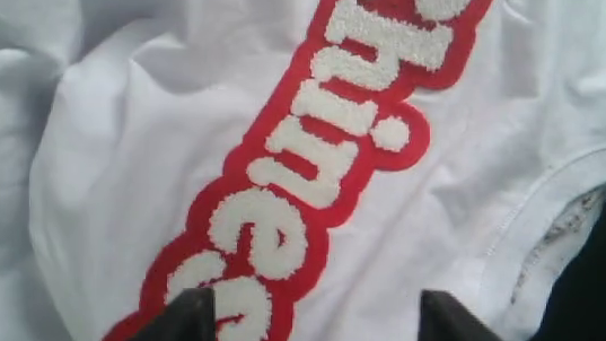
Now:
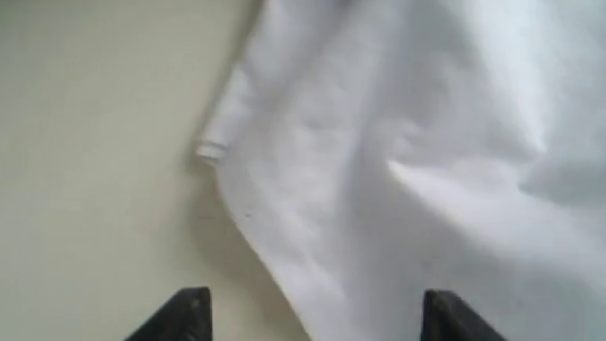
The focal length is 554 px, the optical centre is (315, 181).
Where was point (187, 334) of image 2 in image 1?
on the gripper
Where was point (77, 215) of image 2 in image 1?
out of view
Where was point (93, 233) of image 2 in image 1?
out of view
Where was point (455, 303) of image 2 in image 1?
on the gripper
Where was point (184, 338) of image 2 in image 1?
on the gripper
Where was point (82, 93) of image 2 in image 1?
out of view
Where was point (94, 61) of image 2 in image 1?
out of view
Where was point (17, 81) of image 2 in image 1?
out of view
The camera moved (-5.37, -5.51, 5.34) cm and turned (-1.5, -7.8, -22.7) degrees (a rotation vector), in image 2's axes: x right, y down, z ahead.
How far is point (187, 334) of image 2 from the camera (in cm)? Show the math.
In image 1: it moves with the camera, so can't triangulate
Depth by eye: about 9.8 cm
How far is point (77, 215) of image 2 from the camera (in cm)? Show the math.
In image 1: out of view, so can't triangulate
Depth by eye: about 28.1 cm
